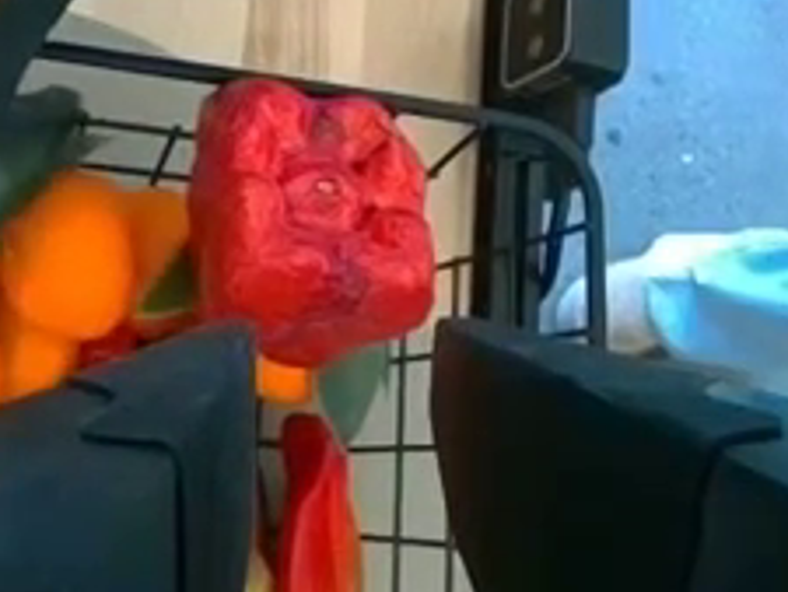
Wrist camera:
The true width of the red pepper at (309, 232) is 2.2 in.
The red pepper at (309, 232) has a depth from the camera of 10.5 in.
